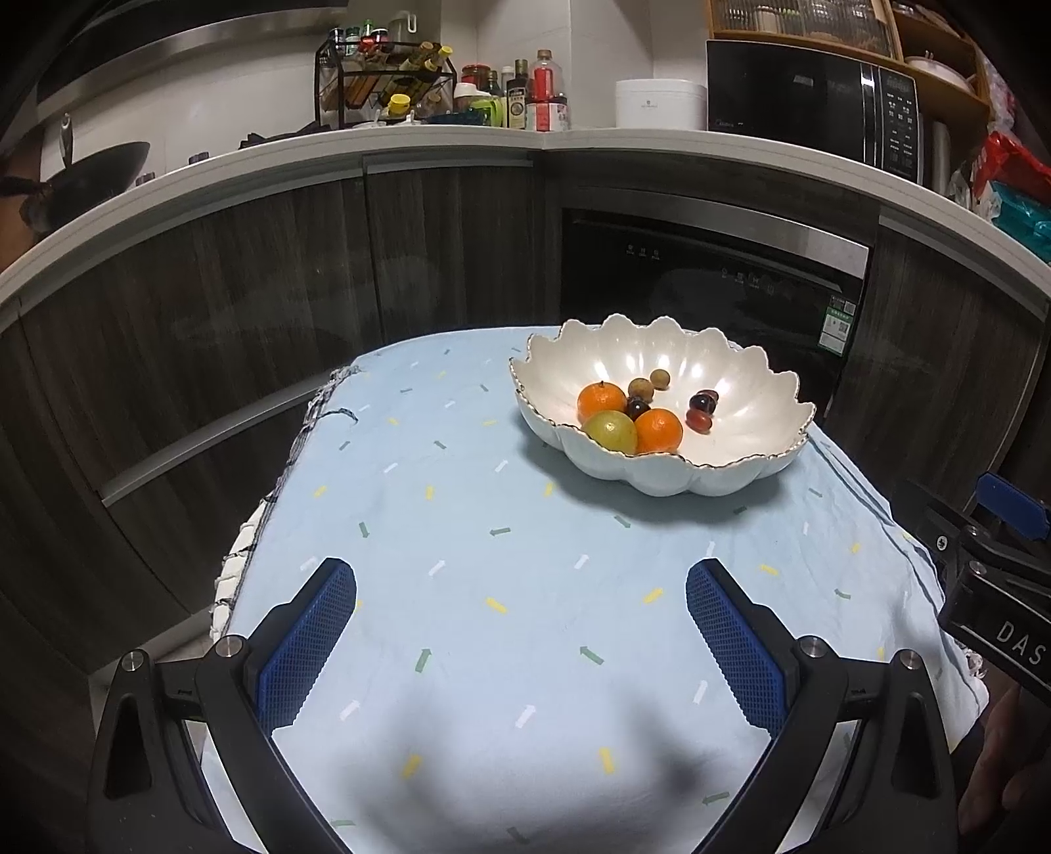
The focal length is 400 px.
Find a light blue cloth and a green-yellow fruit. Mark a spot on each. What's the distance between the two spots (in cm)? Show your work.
Light blue cloth: at (473, 525), depth ≈ 29.4 cm
Green-yellow fruit: at (611, 431), depth ≈ 30.4 cm
Offset in the image plane ≈ 12.6 cm
Depth offset = 30.4 − 29.4 = 1.0 cm
Straight-line distance = √(offset in the image plane² + depth offset²) = √(12.6² + 1.0²) = 12.6 cm
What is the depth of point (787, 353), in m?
0.532
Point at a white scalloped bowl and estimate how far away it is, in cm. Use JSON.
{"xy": [742, 470], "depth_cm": 24.1}
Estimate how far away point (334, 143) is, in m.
0.412
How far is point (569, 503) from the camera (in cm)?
31.1
